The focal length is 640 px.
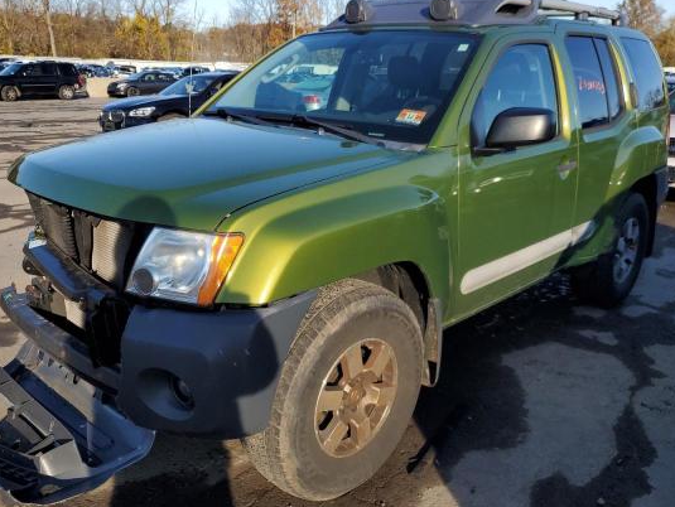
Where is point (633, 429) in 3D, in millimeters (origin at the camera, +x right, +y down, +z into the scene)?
(1505, 894, 3329)

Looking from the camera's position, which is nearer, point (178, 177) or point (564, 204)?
point (178, 177)

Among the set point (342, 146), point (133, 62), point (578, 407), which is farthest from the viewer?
point (133, 62)

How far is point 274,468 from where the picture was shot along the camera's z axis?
243 cm

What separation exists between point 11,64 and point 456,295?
3163 centimetres

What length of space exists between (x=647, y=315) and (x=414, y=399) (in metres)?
2.82

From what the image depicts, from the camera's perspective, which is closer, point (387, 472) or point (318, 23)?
point (387, 472)

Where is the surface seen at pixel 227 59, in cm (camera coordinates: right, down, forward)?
(-716, -1263, 4158)

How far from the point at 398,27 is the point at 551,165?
115 cm

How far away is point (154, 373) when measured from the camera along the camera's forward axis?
2175mm

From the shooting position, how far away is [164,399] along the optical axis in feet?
7.29

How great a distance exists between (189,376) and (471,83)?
75.3 inches

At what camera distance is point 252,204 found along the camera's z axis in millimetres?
2209

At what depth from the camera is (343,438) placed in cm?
266

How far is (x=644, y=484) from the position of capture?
2.89 m

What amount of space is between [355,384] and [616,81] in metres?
3.04

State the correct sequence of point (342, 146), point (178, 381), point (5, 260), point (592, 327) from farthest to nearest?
point (5, 260) > point (592, 327) > point (342, 146) > point (178, 381)

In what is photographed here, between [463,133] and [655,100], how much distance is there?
2752 mm

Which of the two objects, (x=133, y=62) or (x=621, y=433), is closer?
(x=621, y=433)

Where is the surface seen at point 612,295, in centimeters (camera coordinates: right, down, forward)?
(204, 31, 484)

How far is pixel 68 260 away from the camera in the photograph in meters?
2.70

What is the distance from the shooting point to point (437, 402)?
3516mm

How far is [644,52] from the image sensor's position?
16.3ft
